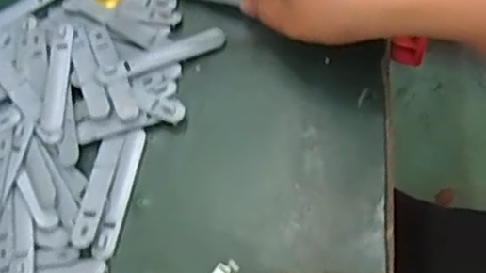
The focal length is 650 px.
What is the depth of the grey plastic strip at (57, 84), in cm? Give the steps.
Endpoints: (66, 24), (47, 143)
Physical span ≈ 8.6 cm
Apparent span = sqrt((66 - 47)^2 + (143 - 24)^2) = 121 px
Depth = focal length * physical span / apparent span = 650 * 8.6 / 121 = 46.2 cm
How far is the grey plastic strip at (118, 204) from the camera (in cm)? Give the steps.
Endpoints: (139, 130), (100, 260)
Physical span ≈ 8.8 cm
Apparent span = sqrt((139 - 100)^2 + (260 - 130)^2) = 136 px
Depth = focal length * physical span / apparent span = 650 * 8.8 / 136 = 42.1 cm
